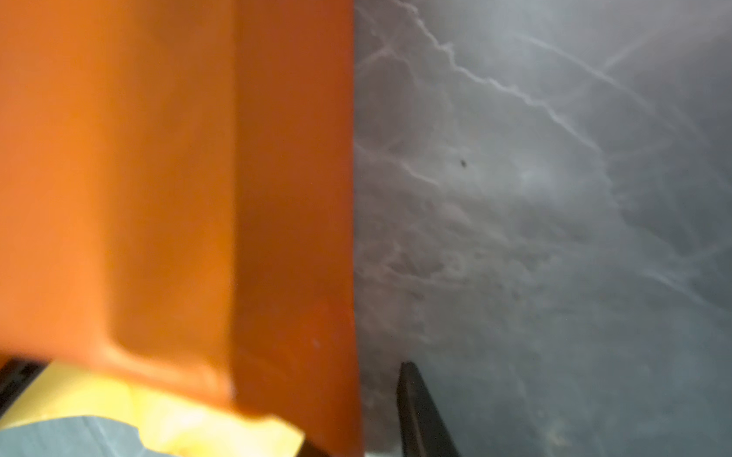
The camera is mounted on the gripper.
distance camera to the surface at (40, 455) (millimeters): 155
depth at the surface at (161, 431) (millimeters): 125
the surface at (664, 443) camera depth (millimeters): 80
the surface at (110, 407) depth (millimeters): 135
